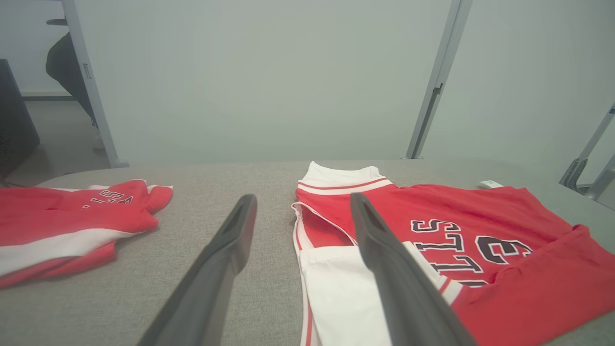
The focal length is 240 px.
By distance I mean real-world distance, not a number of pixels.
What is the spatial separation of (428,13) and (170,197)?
796mm

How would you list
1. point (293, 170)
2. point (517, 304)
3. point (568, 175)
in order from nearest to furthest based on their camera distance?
point (517, 304) → point (293, 170) → point (568, 175)

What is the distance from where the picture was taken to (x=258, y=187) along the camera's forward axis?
366 millimetres

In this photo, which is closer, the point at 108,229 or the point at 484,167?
the point at 108,229

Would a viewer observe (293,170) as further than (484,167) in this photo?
No

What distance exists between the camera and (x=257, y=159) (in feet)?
2.539

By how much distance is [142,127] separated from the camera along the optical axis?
65.7 centimetres

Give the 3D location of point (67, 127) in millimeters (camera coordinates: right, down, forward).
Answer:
(-1702, -397, 1591)

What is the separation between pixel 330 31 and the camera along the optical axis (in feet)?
2.059

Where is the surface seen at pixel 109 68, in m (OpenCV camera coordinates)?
(-0.498, -0.288, 0.570)

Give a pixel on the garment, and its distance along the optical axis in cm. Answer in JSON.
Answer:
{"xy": [480, 211], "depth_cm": 32.9}

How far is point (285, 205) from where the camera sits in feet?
1.067

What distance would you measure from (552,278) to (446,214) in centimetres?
12.8

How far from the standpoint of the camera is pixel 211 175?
1.315 feet

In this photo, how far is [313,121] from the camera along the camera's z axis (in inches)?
29.35

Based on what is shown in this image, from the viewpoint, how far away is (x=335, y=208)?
0.316 meters

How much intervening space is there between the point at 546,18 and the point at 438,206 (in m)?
0.895

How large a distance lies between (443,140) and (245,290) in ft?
3.000
